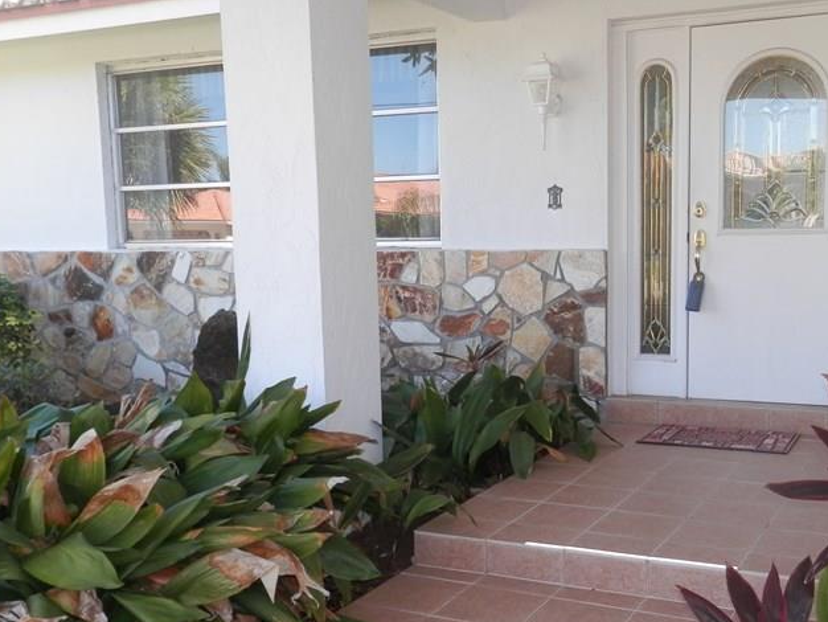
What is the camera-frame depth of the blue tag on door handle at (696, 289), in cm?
541.9
